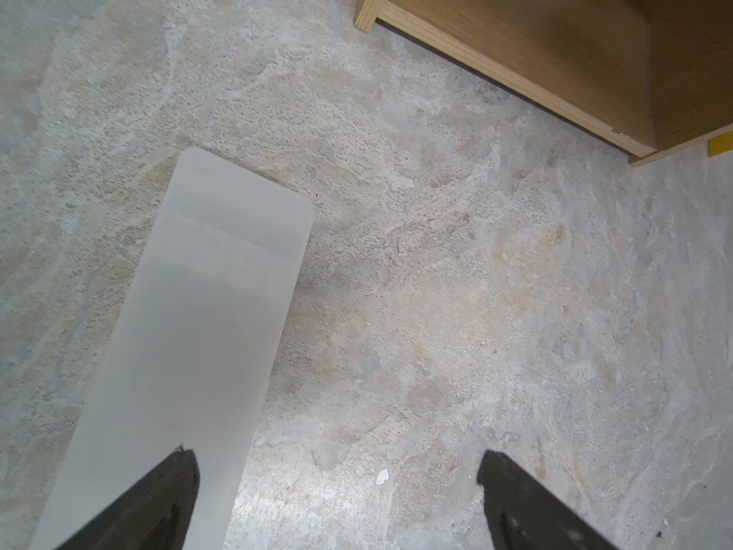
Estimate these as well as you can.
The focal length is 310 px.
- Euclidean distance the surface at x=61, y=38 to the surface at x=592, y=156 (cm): 38.9
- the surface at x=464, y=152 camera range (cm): 23.8
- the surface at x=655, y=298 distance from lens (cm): 32.3
